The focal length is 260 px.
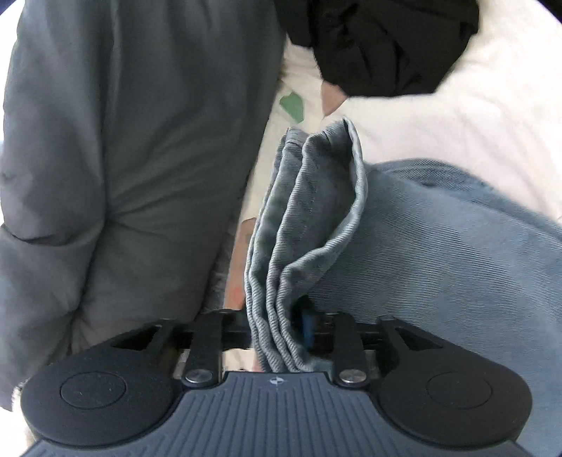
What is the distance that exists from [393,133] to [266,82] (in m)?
0.185

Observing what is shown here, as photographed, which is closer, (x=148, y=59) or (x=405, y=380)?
(x=405, y=380)

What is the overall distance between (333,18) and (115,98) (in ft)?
0.895

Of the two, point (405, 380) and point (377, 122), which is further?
point (377, 122)

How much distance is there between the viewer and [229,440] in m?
0.038

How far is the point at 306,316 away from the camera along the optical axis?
0.102 meters

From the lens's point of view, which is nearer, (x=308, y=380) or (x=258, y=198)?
(x=308, y=380)

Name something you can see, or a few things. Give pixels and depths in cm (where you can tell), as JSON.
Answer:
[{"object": "stacked leg hems", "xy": [281, 281]}, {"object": "black garment", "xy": [379, 46], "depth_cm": 20.2}]

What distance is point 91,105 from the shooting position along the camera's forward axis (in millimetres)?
221

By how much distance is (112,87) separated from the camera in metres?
0.223

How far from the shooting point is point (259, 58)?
0.271m

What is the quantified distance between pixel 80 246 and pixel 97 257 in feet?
0.110

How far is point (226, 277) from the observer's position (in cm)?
40.1

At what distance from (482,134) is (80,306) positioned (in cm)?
57.8

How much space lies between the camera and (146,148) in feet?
0.916

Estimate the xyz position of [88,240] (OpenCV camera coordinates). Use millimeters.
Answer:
(-270, 1, 296)

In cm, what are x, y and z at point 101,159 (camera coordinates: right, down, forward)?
(-22.6, -10.2, 26.3)

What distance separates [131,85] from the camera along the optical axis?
0.760ft
